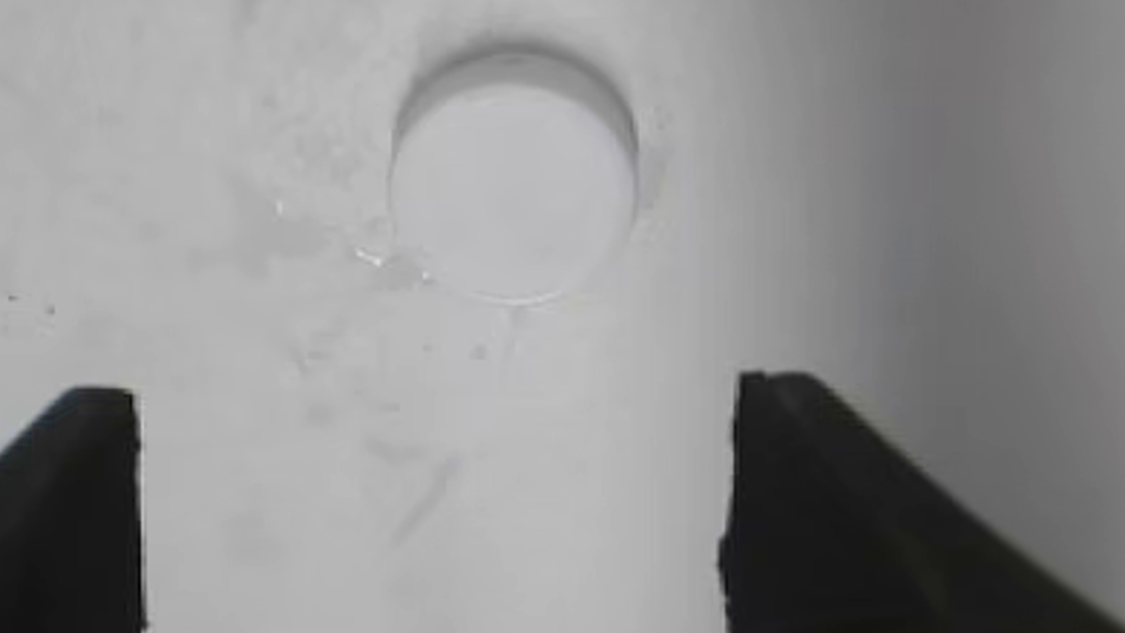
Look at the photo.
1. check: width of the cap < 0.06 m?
yes
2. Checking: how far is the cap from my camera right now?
0.220 m
